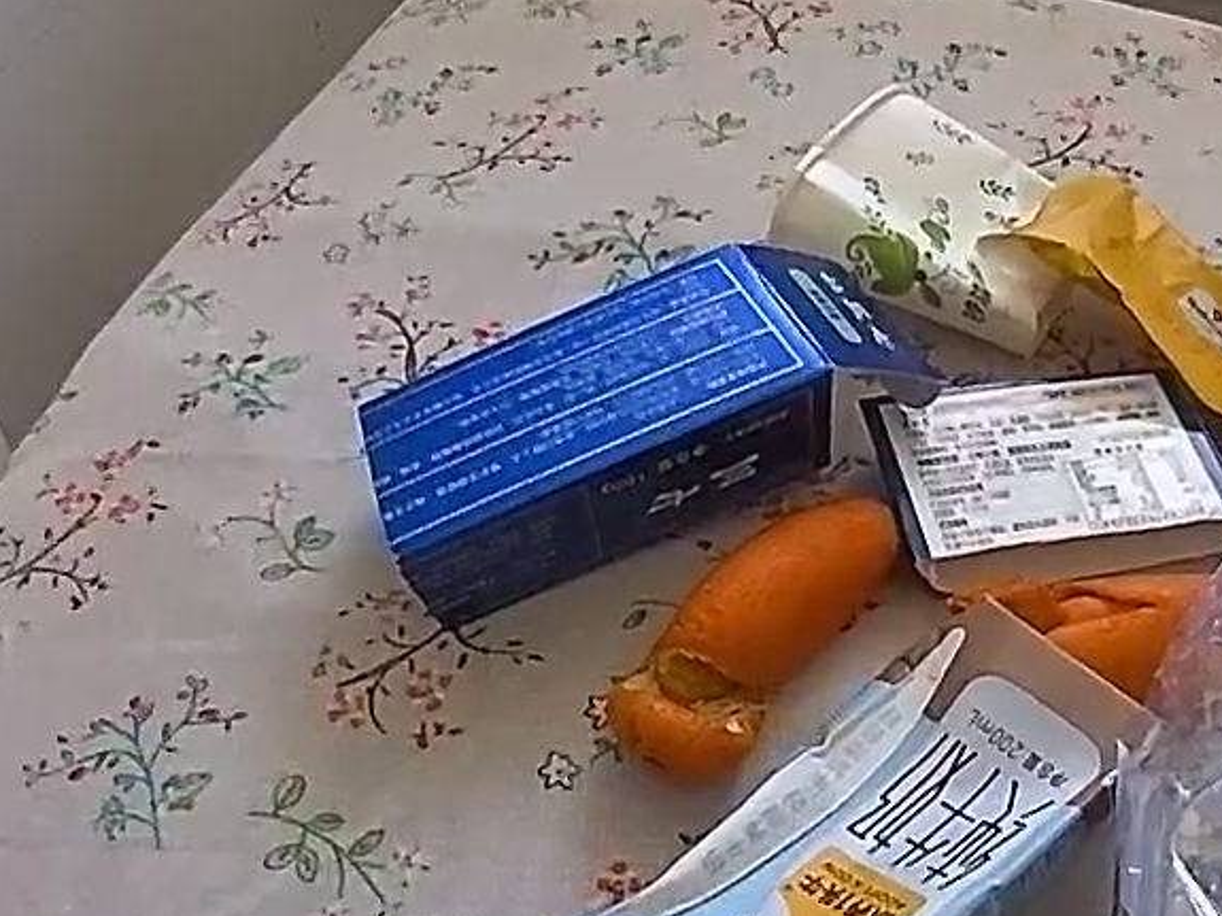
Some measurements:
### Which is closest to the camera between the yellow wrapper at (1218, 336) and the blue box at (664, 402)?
blue box

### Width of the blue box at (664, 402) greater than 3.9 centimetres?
yes

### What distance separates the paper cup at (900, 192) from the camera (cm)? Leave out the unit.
37.8

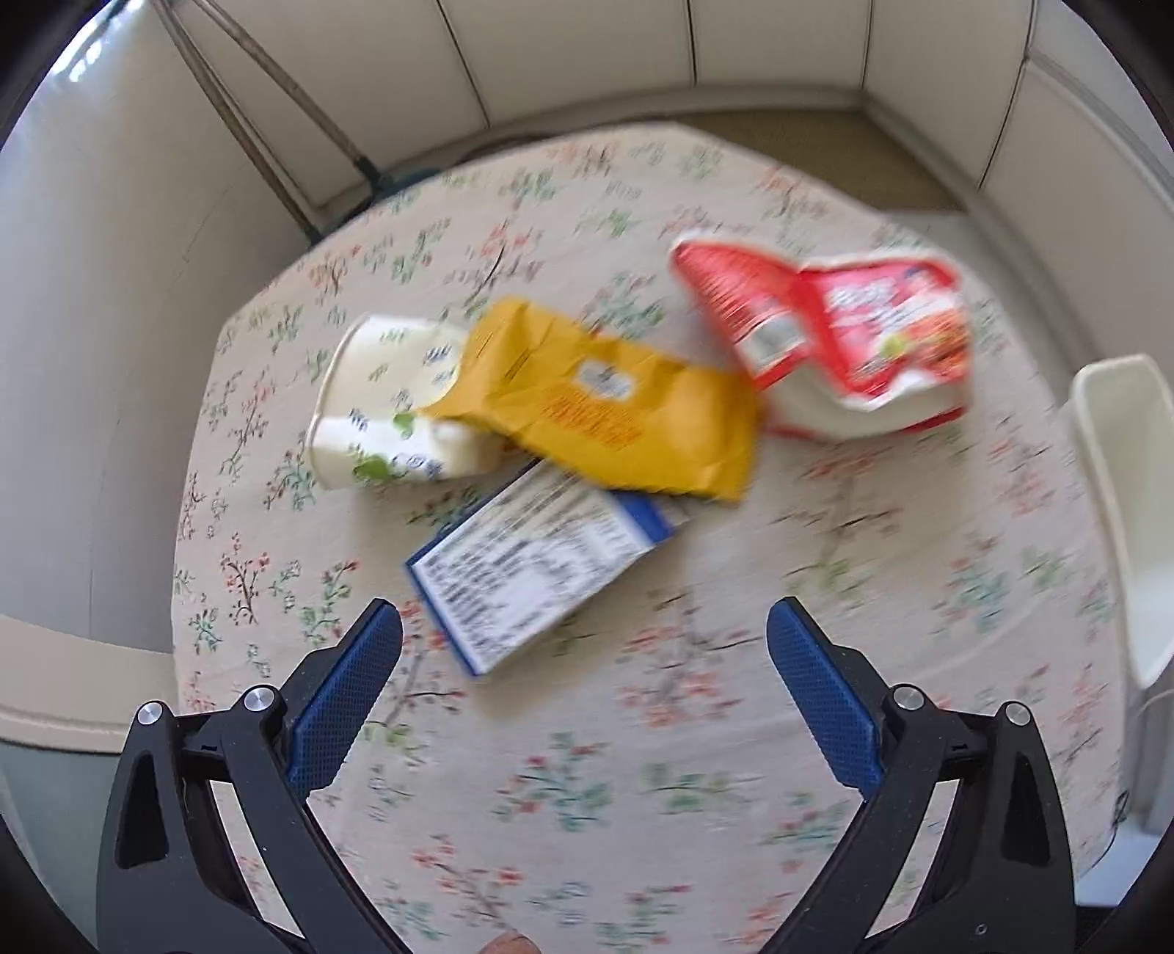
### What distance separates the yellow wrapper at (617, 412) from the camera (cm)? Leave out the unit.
18.5

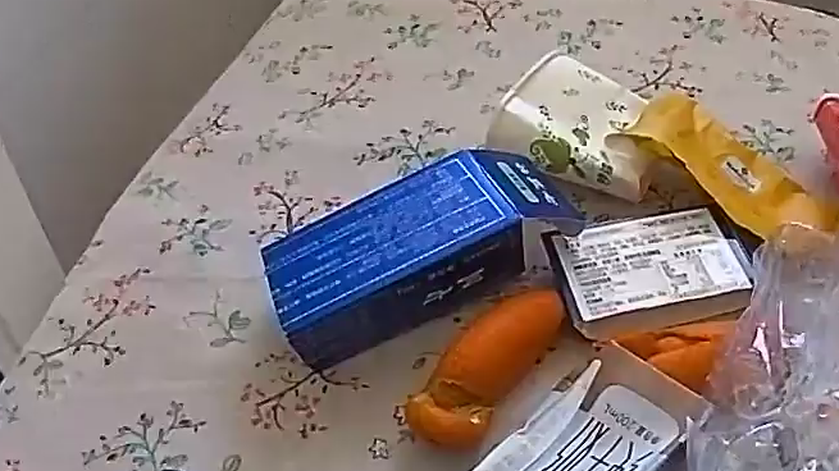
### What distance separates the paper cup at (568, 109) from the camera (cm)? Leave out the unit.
41.8

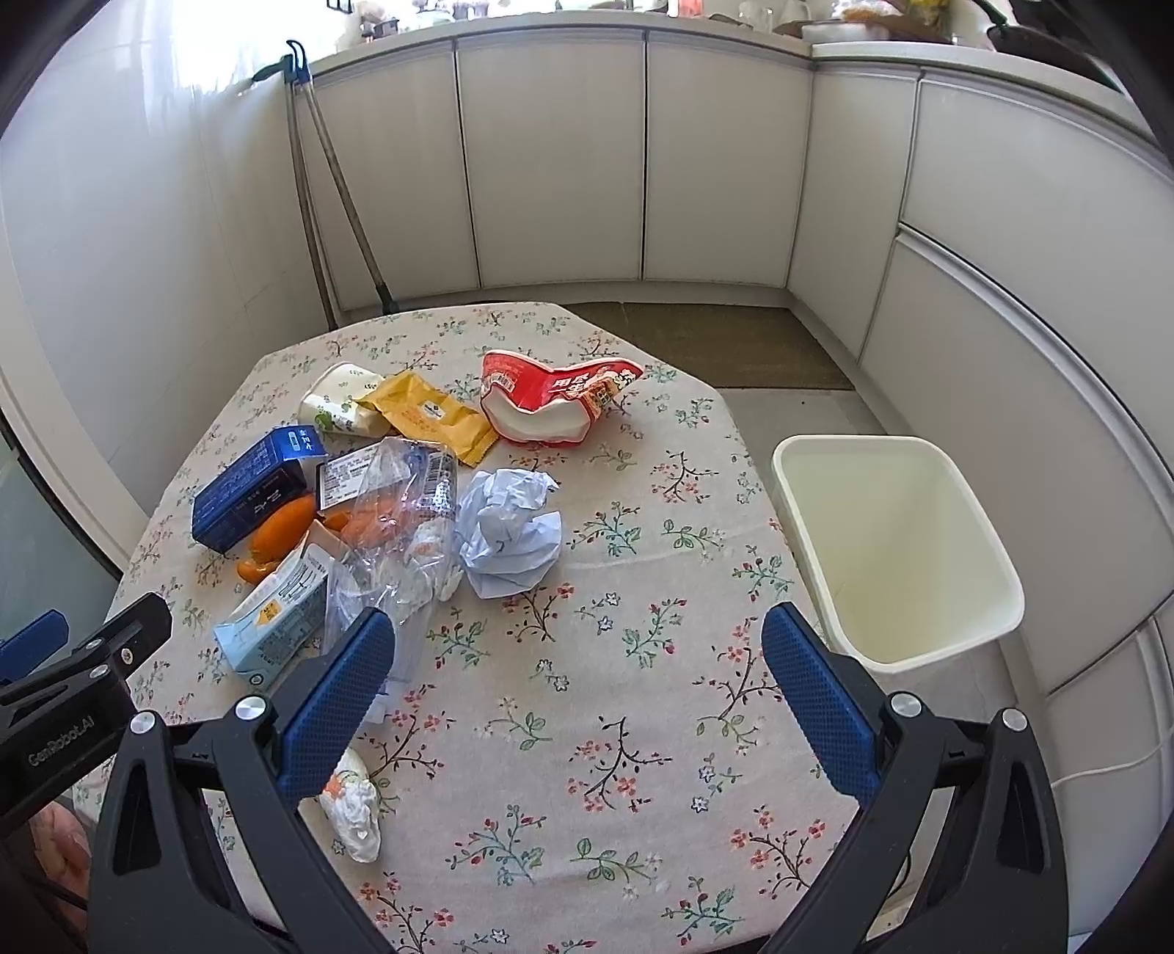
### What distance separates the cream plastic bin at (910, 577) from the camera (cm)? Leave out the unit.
40.7

